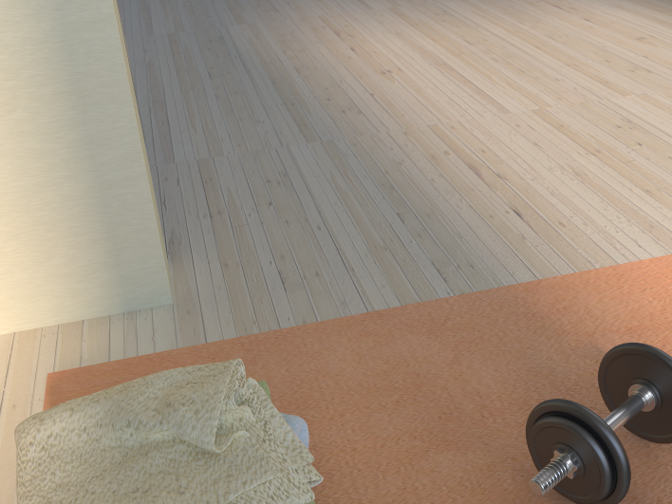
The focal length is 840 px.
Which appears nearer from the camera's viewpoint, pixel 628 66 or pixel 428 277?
pixel 428 277

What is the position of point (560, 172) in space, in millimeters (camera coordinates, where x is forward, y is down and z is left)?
(2336, -224, -629)

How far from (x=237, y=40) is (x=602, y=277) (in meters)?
2.58

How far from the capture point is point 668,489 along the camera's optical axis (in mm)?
1251

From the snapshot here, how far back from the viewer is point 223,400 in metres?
1.19

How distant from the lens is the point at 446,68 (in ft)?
10.8

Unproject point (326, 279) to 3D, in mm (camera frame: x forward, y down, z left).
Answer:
(1904, 62, 22)

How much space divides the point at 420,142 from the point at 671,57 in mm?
1282

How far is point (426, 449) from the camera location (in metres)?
1.38

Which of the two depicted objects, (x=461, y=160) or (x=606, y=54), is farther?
(x=606, y=54)

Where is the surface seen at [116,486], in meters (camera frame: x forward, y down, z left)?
(1.13, 0.31, 0.29)

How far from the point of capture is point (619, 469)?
1.14 metres

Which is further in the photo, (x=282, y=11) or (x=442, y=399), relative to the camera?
(x=282, y=11)

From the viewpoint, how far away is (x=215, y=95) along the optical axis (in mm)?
3204

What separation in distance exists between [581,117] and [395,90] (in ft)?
2.34

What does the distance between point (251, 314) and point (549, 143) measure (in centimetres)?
120

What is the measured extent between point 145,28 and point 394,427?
3.37 meters

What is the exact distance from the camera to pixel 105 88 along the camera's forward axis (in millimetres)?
1626

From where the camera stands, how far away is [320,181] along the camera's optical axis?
94.5 inches

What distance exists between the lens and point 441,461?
4.42ft

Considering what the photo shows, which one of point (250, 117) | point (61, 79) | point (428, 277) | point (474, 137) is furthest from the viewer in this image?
point (250, 117)

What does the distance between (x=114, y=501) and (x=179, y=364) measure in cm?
56

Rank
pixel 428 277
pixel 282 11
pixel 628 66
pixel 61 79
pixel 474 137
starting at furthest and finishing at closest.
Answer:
pixel 282 11
pixel 628 66
pixel 474 137
pixel 428 277
pixel 61 79
